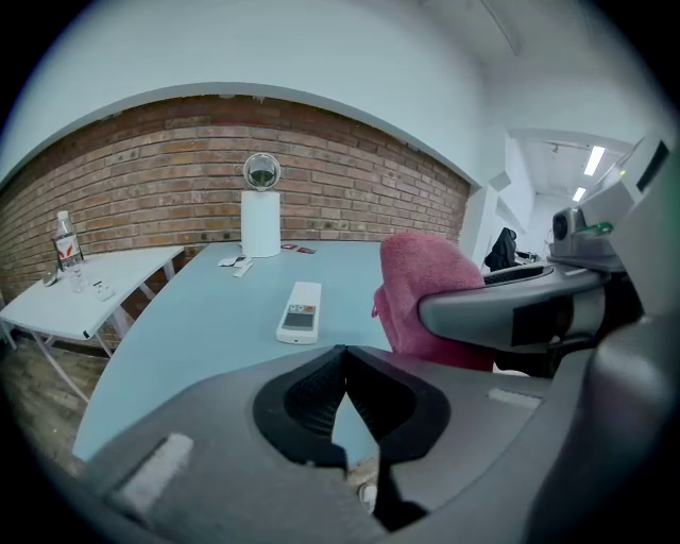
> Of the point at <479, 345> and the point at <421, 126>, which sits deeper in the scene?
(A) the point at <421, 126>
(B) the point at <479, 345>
A
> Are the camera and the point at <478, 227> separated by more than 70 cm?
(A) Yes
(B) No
A
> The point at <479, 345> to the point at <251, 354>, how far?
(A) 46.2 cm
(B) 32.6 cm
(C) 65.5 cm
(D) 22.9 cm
D
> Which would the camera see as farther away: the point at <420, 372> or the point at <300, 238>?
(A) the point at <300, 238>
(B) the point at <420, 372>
A
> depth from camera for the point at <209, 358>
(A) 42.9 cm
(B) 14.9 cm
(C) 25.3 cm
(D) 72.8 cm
B
